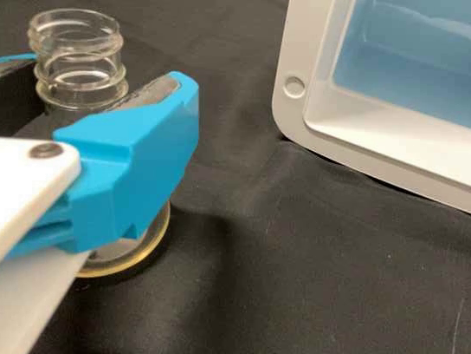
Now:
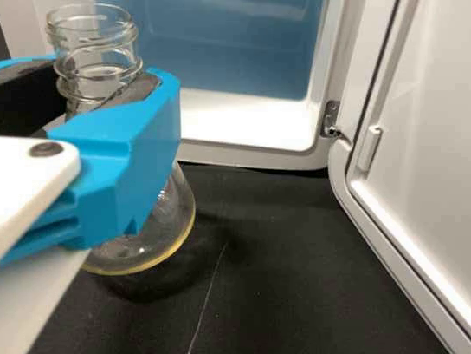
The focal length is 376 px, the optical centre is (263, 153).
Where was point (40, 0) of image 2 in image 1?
[332, 5]
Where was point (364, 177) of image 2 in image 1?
out of view
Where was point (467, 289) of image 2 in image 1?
out of view
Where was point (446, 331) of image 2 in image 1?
out of view
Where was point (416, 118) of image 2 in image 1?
out of view
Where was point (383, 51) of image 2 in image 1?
out of view
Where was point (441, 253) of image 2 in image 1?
out of view
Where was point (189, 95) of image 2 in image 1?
[412, 118]
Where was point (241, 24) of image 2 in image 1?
[466, 50]
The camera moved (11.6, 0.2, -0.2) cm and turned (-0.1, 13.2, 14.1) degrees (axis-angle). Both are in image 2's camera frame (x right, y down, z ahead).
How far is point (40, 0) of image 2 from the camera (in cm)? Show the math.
In image 1: (332, 5)
Lens distortion: small
Without the rotation = (332, 5) rotated by (0.1, -13.2, -14.1) degrees = (208, 3)
Parallax in x = 208 − 40 = 168 px
Pixels from centre = 208 − 263 = -55 px
Depth = (focal length × move right − pixels from centre × move ahead) / parallax = (376 × 11.6 − (-55) × (-0.2)) / 168 = (4361.6 − 11) / 168 = 4350.6 / 168 = 25.9 cm
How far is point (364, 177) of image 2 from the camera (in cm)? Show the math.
In image 1: out of view, so can't triangulate
Depth ≈ 27.3 cm
